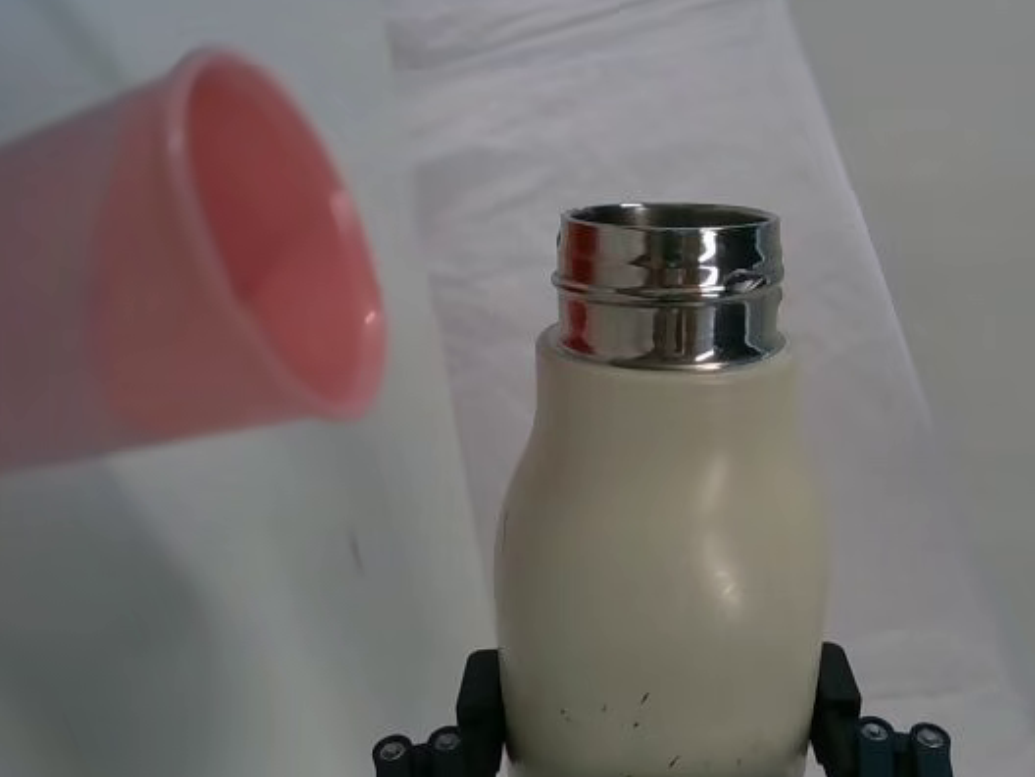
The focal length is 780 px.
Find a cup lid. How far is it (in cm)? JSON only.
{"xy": [179, 252], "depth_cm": 11.2}
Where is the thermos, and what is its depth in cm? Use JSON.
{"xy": [663, 568], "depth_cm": 13.0}
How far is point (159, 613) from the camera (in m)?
0.198
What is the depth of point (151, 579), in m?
0.198
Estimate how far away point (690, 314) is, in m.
0.122
